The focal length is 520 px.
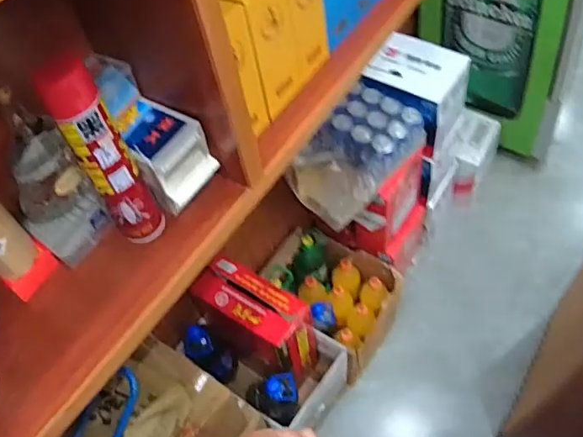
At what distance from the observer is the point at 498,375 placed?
156.5 centimetres

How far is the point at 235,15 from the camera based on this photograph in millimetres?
654

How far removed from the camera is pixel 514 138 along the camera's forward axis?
6.202 ft

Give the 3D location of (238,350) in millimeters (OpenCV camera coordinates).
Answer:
(-140, 363, 1392)

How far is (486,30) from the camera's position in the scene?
65.79 inches

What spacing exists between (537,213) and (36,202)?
1.747 meters

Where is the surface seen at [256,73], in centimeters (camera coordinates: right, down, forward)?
(-5.0, -21.5, 75.1)

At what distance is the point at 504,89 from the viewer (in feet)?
5.758

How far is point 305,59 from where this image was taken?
33.85 inches

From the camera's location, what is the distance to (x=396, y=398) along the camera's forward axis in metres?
1.692

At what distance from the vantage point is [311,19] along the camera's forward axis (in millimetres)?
818

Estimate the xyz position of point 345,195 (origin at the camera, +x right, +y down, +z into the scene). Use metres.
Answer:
(0.132, -0.055, 1.261)

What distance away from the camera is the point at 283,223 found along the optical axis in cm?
162.7
